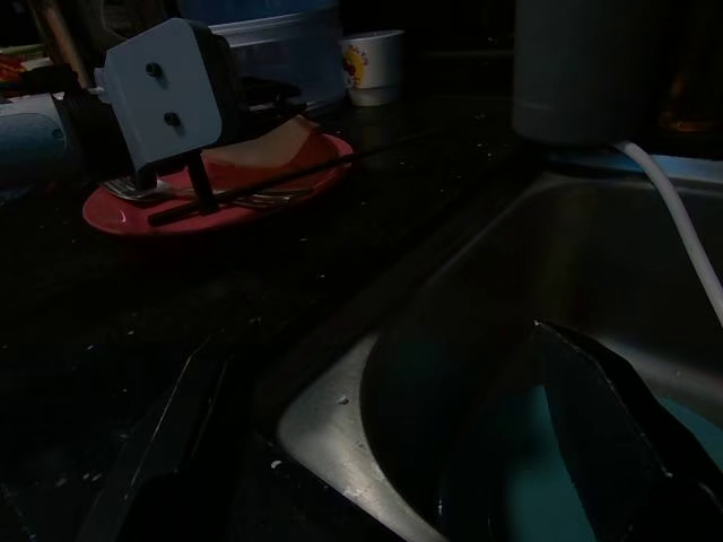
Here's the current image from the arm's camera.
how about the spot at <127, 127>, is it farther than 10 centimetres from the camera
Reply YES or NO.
YES
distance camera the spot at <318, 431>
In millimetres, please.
Depth: 214 millimetres.
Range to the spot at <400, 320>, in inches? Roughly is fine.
The spot at <400, 320> sits about 11 inches away.
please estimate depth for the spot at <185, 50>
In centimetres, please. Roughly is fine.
Depth: 19 centimetres.
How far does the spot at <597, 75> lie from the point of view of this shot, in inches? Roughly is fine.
About 14 inches.
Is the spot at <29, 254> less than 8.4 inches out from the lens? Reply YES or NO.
NO
